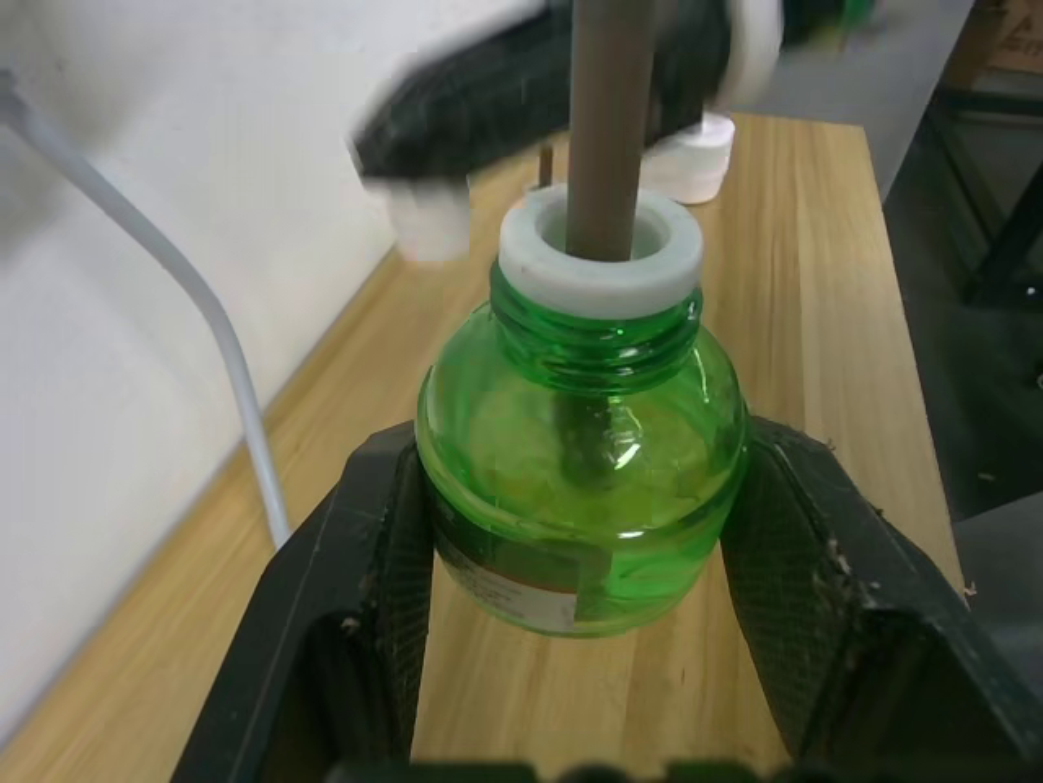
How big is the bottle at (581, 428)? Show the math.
Physical size ≈ 5.5 cm
Edge pixels: (536, 190), (621, 631)
Size in pixels = √((621 − 536)² + (631 − 190)²) = 449 px
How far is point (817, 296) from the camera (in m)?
0.35
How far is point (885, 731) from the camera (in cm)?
6.2
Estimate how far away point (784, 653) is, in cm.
7.2
